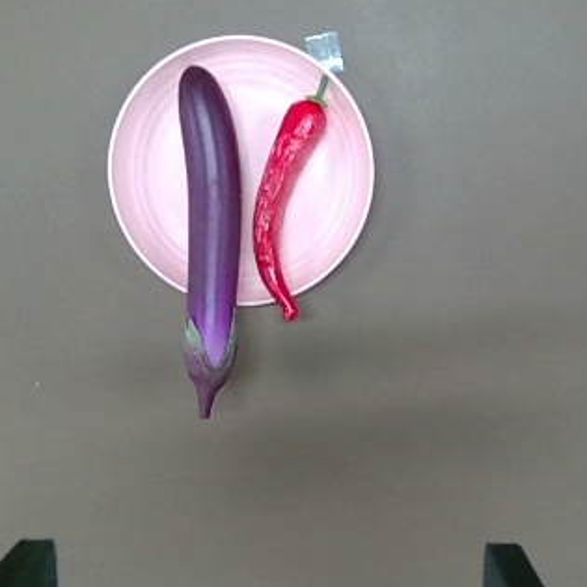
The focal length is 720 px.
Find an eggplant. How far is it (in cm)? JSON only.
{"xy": [207, 127], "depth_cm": 50.6}
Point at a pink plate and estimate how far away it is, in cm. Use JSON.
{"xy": [261, 73], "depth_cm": 53.6}
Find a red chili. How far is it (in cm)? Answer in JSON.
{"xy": [302, 127], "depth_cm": 51.8}
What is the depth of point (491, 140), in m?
0.55
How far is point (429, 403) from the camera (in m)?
0.58
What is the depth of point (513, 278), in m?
0.56
